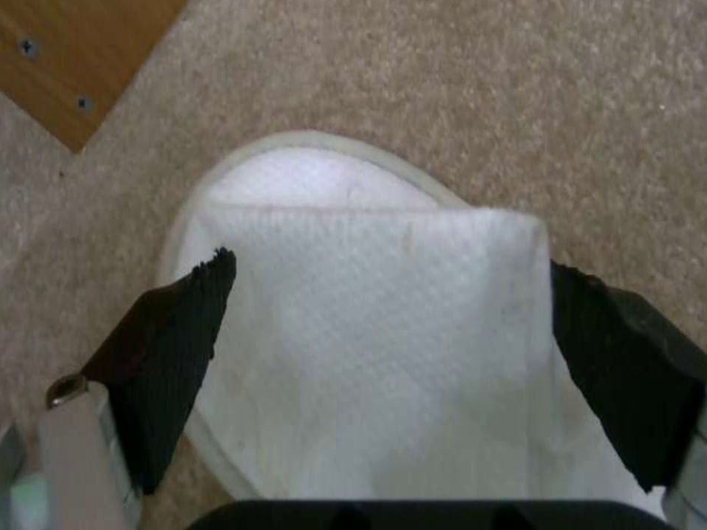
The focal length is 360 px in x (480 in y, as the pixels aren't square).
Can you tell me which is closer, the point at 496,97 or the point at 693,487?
the point at 693,487

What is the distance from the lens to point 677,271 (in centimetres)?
13.2

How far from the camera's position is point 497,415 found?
0.13 meters

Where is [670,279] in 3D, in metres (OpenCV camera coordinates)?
(0.116, 0.004, 0.132)

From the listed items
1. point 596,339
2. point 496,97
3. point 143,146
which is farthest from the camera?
point 143,146

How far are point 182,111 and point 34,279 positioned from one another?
109 millimetres

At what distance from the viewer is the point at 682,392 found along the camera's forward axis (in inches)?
2.78

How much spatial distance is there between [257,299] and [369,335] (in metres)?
0.05

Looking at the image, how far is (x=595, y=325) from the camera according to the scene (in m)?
0.09

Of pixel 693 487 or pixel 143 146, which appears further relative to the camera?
pixel 143 146

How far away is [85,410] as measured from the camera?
0.06m

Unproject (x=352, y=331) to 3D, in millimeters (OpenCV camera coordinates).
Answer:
(0, 20, 142)

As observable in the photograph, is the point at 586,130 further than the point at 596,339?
Yes

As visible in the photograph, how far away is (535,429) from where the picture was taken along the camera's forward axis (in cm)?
12.1

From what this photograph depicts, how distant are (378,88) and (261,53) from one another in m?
0.08

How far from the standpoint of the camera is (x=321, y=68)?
20.0 centimetres

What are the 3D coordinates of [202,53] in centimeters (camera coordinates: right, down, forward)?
(-9.4, -9.9, 22.7)

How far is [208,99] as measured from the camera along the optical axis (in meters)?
0.21

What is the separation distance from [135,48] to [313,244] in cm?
17.7

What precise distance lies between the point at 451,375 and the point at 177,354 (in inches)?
3.56

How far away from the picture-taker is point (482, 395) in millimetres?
128

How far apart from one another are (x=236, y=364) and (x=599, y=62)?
188 mm

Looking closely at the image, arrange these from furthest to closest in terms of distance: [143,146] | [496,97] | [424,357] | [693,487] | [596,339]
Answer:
[143,146], [496,97], [424,357], [596,339], [693,487]
